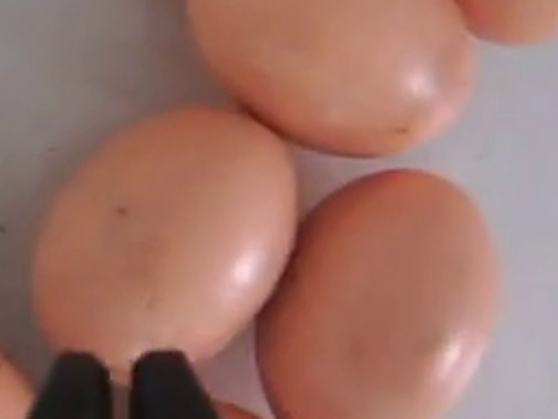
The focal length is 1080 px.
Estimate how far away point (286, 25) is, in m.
0.201
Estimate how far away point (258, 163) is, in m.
0.200
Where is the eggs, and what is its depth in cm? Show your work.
Pixel: (163, 235)
Edge pixels: (56, 197), (277, 279)
Apparent size = √((277 - 56)² + (279 - 197)²) = 236 px
Physical size ≈ 4.3 cm
Distance from the camera = focal length × physical size / apparent size = 1080 × 4.3 / 236 = 19.7 cm
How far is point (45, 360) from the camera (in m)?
0.234
